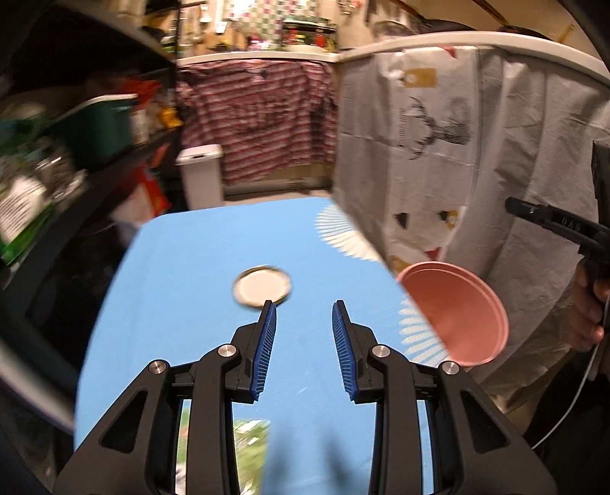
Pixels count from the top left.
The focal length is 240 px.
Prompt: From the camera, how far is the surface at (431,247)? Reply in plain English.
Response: It's about 63.5 cm away.

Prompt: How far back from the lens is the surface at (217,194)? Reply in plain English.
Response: 103.3 cm or so.

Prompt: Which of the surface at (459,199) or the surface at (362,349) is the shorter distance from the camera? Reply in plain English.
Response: Looks like the surface at (362,349).

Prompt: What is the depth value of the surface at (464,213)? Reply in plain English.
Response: Depth: 49.2 cm.

